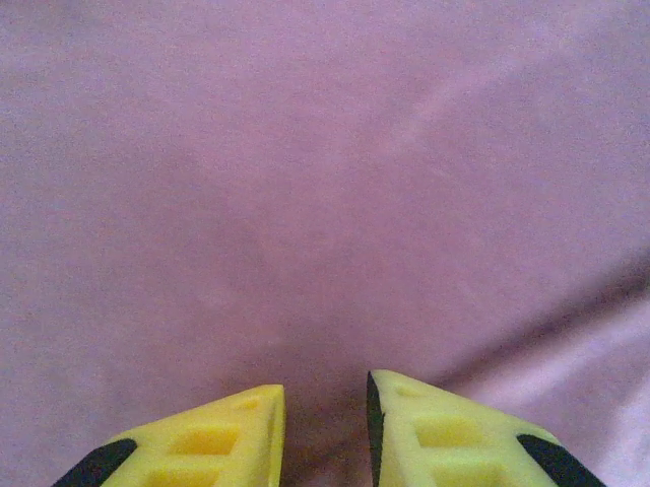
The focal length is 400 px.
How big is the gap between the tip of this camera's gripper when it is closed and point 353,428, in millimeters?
16

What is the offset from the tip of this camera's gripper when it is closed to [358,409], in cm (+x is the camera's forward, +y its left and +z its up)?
(0.7, -0.8, -0.7)

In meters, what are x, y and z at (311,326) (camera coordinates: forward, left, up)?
(0.095, 0.002, -0.019)

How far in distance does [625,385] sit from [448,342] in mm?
51

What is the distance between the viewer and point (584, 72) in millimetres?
95

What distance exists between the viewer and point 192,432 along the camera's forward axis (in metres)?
0.071

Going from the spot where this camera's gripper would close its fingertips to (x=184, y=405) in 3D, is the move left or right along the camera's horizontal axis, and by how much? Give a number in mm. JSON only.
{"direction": "left", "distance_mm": 34}

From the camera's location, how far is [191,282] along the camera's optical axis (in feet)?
0.306

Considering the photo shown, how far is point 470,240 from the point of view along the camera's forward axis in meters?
0.097

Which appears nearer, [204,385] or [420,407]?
[420,407]

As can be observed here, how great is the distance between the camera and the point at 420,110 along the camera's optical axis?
93 mm

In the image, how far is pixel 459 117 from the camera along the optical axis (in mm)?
94

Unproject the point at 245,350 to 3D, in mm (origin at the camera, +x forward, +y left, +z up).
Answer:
(96, 18, -25)

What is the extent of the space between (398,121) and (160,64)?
5.5 cm

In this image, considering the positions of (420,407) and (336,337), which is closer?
(420,407)

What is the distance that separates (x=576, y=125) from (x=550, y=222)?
0.024m

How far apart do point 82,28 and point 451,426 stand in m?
0.109

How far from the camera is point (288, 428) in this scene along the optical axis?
0.099 meters

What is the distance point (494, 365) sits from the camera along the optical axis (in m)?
0.101

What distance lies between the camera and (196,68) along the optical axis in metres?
0.088

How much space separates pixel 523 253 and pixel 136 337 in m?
0.096

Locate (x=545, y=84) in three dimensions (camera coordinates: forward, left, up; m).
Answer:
(0.095, -0.054, 0.038)

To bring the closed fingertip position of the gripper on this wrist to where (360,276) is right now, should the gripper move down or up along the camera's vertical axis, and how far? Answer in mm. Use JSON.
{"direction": "up", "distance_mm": 27}

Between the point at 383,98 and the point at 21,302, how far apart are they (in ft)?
0.313

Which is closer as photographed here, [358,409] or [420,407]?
[420,407]
